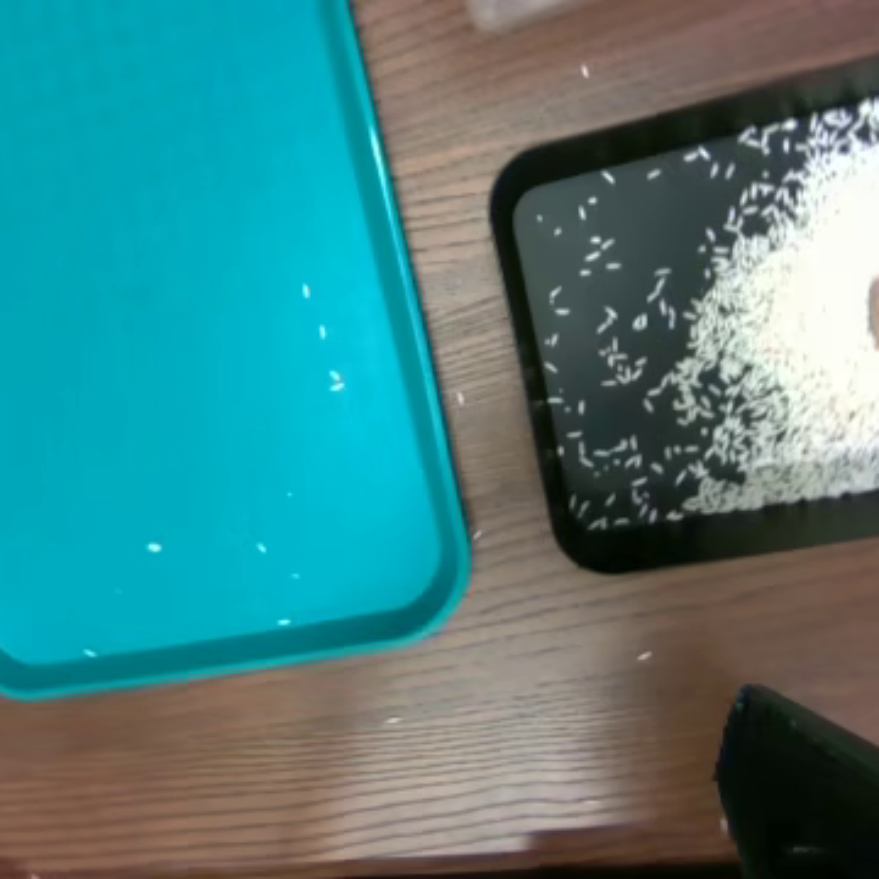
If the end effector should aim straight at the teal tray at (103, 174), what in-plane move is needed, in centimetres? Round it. left: 12 centimetres; up: 2 centimetres
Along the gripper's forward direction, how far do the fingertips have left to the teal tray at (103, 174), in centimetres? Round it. 36 centimetres
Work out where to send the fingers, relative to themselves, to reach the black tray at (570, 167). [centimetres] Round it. right: 10 centimetres; up: 3 centimetres; forward: 31 centimetres
